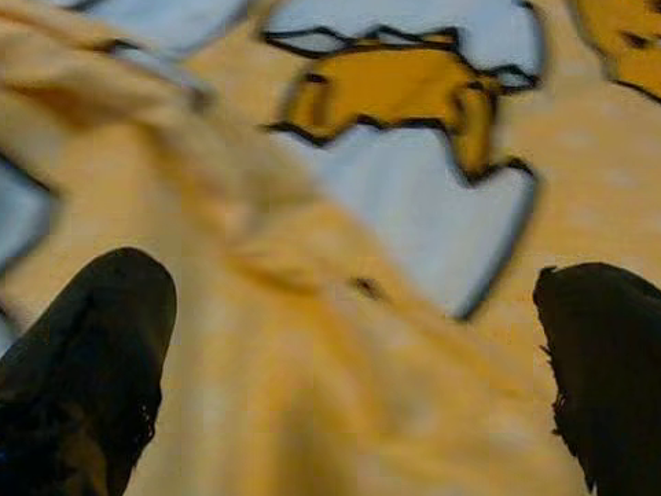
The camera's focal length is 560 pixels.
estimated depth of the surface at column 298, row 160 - 9 in
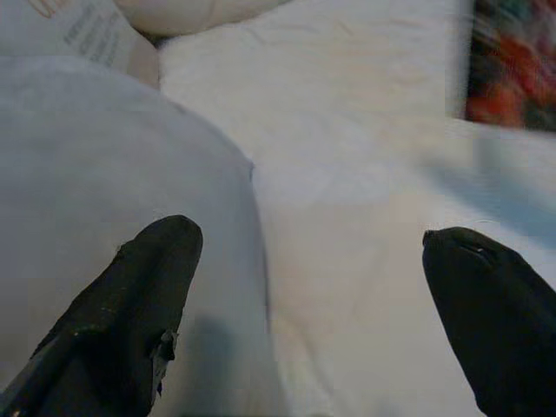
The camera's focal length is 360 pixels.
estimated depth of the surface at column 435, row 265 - 4 in
